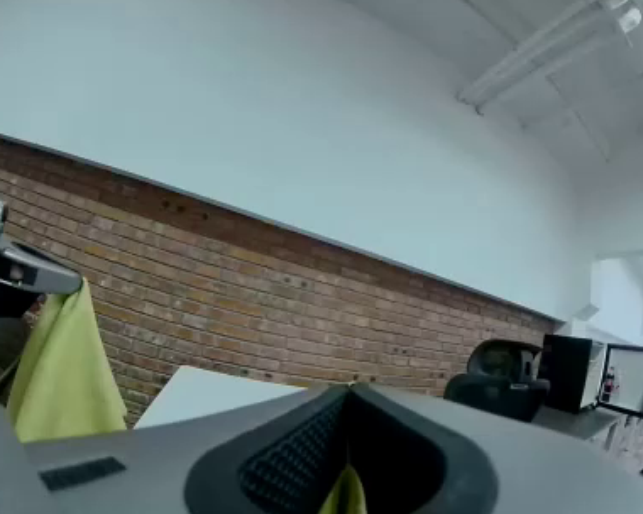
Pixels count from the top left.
(1) Seen from the camera, which is farther off, the point at (193, 90) or the point at (415, 112)? Tell me briefly.
Solution: The point at (415, 112).
(2) Which is farther out, the point at (220, 225) or the point at (535, 173)? Tell me briefly.
Solution: Probably the point at (535, 173).
(3) Is the point at (395, 247) in excess of 2ft from the lens? Yes or no?
Solution: yes
(4) For this image, determine the depth of the point at (442, 322). Tell me briefly.
Solution: About 4.7ft from the camera.
(5) Depth estimate for the point at (488, 374), please. Tell me briefly.
Solution: It's roughly 2.5ft from the lens.
(6) Estimate the true distance between the point at (220, 225) and the point at (488, 374). Tell me briefly.
Solution: 4.1ft or so.
(7) Judging from the image, how far is the point at (442, 322) from the point at (415, 112)? Tell me briefly.
Solution: Somewhere around 4.3ft.
